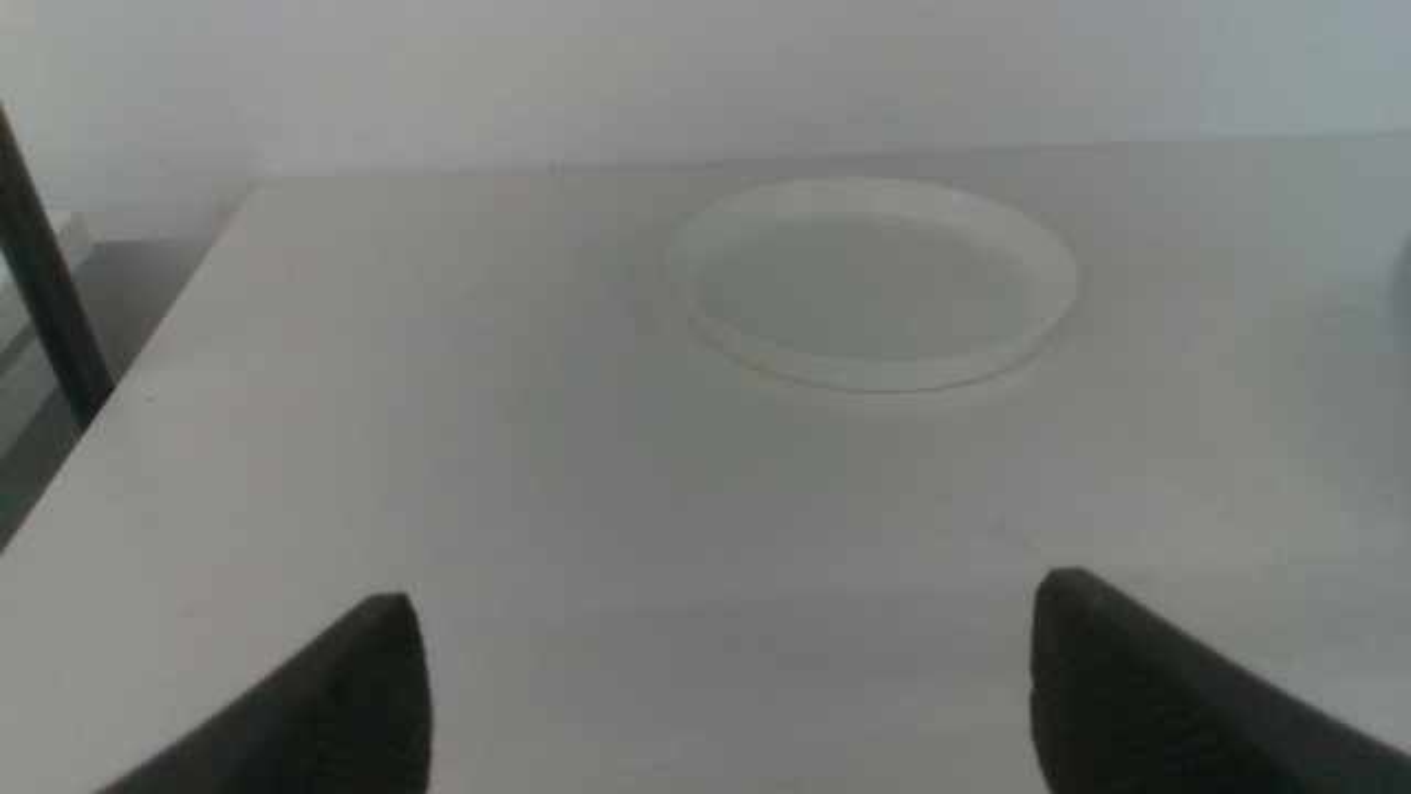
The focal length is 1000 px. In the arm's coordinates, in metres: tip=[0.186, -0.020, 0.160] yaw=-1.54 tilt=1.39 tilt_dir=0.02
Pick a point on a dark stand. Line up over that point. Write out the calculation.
Dark stand: pixel (47, 263)
Where the gripper would land: below the image
Offset right in the image ≈ -0.250 m
Offset up in the image ≈ 0.270 m
Image right, in the arm's axes = (cos(yaw), sin(yaw)) = (cos(-1.54), sin(-1.54)) = (0.031, -1.000)
Image up, in the arm's axes = (-sin(yaw), cos(yaw)) = (1.000, 0.031)
Move = offset right × image right + offset up × image up = -0.250 × (0.031, -1.000) + 0.270 × (1.000, 0.031) = (0.262, 0.258) m
Goal = tip + move = (0.186, -0.020) + (0.262, 0.258) = (0.448, 0.238) m
Length of the move = √(0.262² + 0.258²) = 0.368 m
Lined up already (within 0.02 m)? 0.368 ≥ 0.02, so no
